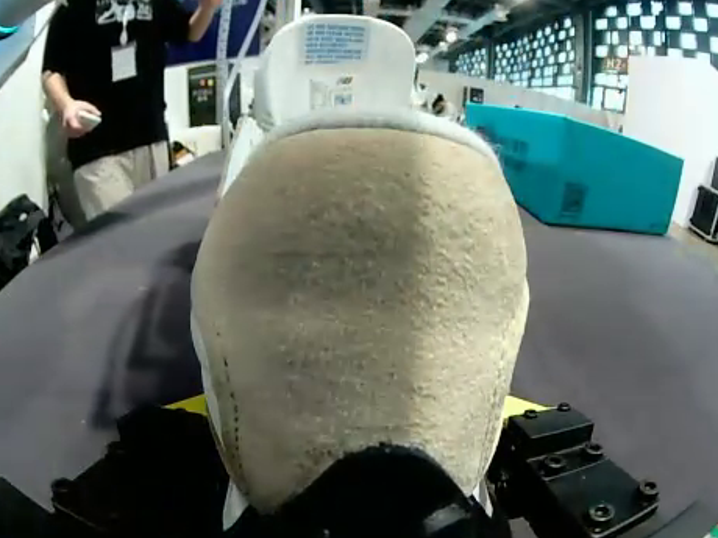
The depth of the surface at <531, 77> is 5.322 meters.
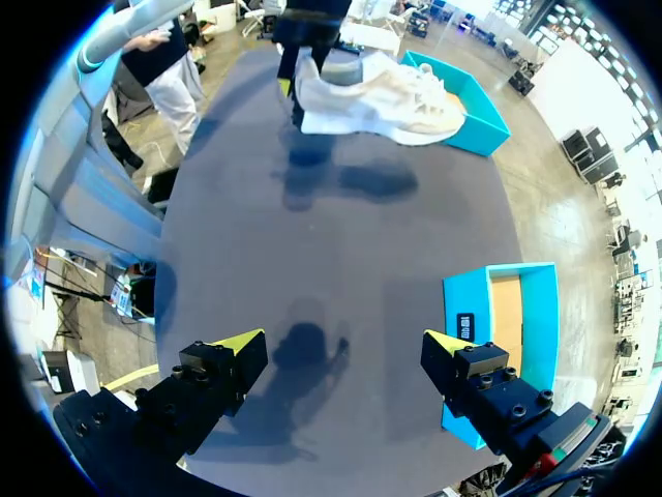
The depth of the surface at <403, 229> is 0.461 meters.
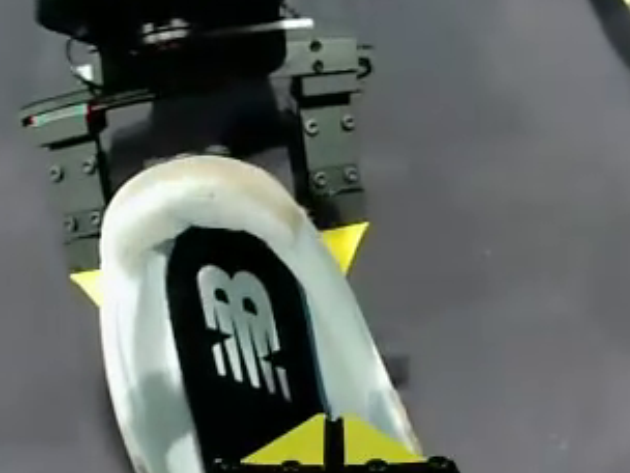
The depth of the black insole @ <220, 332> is 0.173 meters.
